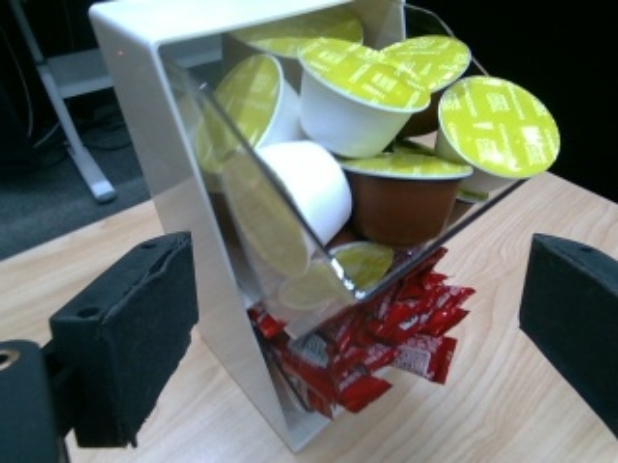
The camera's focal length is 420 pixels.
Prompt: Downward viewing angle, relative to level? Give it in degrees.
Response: 42 degrees

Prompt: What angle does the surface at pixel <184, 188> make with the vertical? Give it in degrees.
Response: 1 degree

